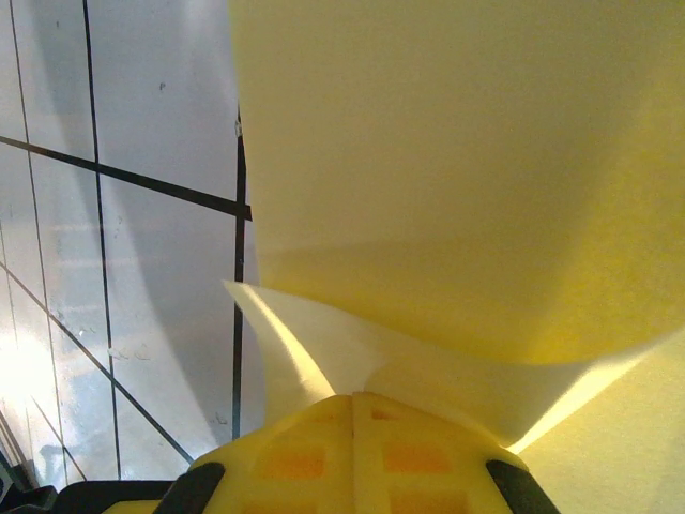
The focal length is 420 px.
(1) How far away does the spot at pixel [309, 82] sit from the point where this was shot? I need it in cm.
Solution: ~9.0 cm.
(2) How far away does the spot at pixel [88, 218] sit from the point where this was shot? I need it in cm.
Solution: ~19.1 cm.
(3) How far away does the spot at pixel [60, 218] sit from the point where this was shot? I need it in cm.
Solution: ~21.8 cm.
